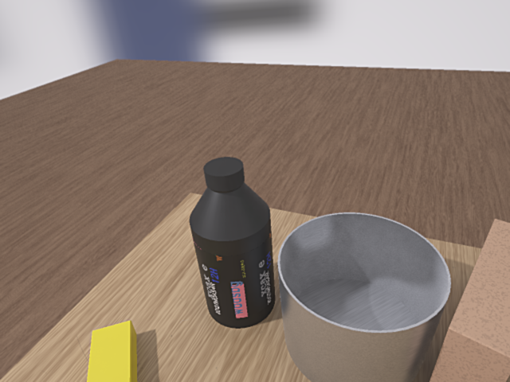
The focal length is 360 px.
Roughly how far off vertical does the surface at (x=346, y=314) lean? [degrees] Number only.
90
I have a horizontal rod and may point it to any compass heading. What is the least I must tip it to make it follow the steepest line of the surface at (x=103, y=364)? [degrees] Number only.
0
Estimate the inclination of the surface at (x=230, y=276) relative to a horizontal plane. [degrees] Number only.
90
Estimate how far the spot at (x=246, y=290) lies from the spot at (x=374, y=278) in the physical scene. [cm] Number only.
12.8
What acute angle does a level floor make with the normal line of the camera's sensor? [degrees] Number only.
33
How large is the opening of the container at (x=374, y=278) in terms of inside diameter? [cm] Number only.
11.7
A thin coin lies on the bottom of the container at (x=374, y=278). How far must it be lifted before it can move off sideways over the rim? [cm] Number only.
7.8
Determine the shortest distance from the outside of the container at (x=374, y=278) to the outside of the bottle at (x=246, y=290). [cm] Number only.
1.2
